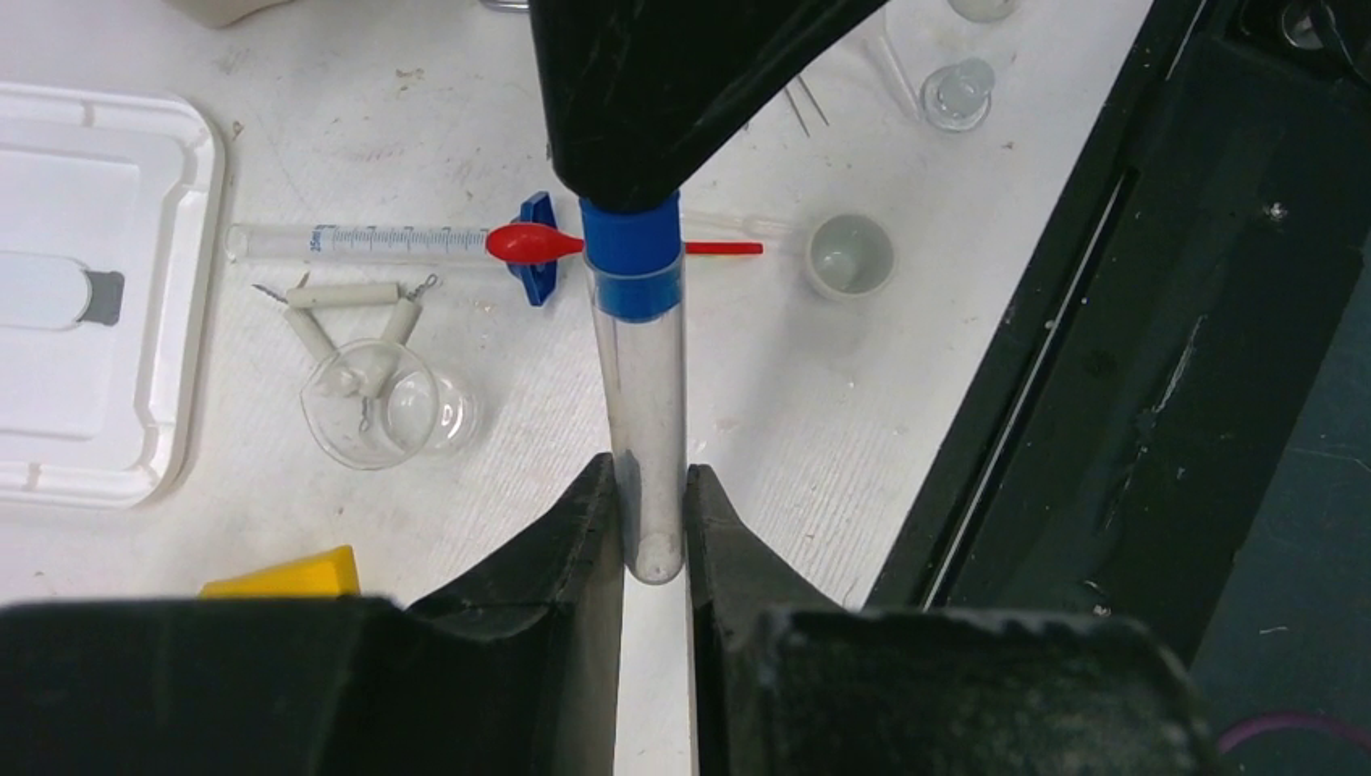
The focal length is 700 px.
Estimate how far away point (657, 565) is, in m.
0.130
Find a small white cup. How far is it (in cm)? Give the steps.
Location: (849, 257)
Opposite edges: (805, 257), (894, 257)
Apparent size = 894 - 805 = 89 px
Physical size ≈ 4.7 cm
Distance from the camera = focal length · physical size / apparent size = 700 · 4.7 / 89 = 37.0 cm
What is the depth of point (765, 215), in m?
0.381
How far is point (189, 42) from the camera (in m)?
0.379
